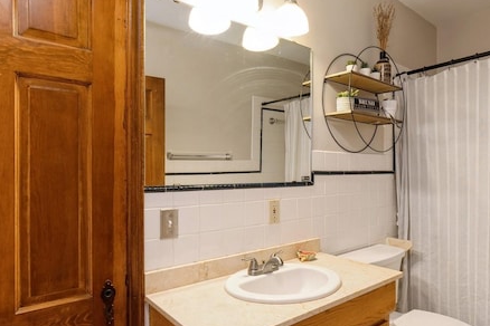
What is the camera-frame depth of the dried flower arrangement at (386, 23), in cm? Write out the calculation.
Opposite edges: (385, 3), (382, 50)
Real size parallel to the image plane ≈ 29.3 cm
Size in the image = √((385 − 382)² + (50 − 3)²) = 47 px
Focal length ≈ 330 px
Depth = focal length × real size ÷ size in the image = 330 × 29.3 ÷ 47 = 205.7 cm
